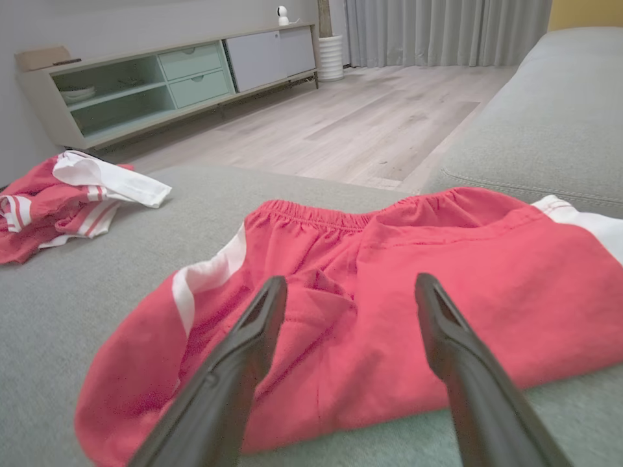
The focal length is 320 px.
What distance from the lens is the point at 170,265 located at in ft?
0.938

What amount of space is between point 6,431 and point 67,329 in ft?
0.243

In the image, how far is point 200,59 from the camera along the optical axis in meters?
2.064

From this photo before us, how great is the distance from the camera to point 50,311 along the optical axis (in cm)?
26.9

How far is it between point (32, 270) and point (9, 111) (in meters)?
1.960

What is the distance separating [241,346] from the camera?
0.259ft

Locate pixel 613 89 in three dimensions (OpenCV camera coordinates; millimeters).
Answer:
(609, -295, 589)

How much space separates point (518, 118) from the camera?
0.546 metres

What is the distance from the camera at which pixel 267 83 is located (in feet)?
8.201

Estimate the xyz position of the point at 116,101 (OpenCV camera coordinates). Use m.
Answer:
(-1.072, -0.727, 1.926)

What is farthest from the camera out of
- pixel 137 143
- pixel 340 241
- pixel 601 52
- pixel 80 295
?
pixel 137 143

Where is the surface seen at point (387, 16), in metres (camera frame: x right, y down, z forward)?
(0.774, -2.211, 3.336)

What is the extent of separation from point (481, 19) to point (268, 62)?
200.9cm

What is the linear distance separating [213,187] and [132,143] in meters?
2.083

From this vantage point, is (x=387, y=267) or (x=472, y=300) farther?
(x=387, y=267)

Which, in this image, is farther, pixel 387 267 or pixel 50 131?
pixel 50 131

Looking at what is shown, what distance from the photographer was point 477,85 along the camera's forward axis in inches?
92.74

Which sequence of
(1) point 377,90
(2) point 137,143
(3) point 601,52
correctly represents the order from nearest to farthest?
(3) point 601,52 → (2) point 137,143 → (1) point 377,90

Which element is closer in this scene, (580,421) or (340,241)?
(580,421)

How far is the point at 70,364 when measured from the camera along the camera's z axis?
0.709ft

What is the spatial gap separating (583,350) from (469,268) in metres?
0.069

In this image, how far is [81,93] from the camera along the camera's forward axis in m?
1.735

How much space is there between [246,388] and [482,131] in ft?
1.987
